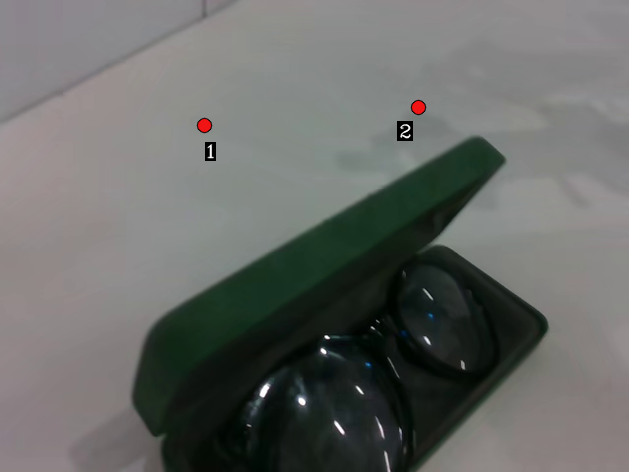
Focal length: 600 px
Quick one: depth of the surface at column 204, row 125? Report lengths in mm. about 361 mm
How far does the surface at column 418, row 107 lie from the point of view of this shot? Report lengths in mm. about 409 mm
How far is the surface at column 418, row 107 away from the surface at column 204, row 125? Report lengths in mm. about 147 mm
